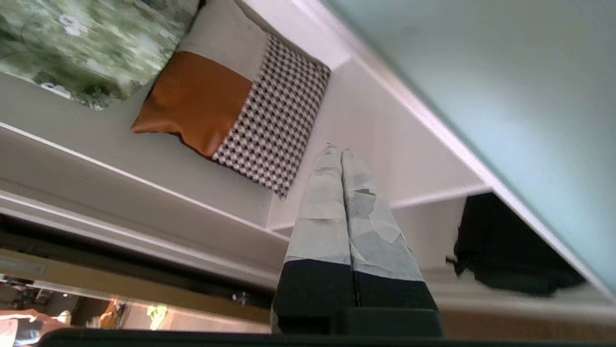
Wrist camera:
[INFO] viewer distance to the surface at column 260, row 235: 852mm
[INFO] the surface at column 116, row 214 camera distance: 640mm
[INFO] the surface at column 417, row 242 depth (from camera): 996mm
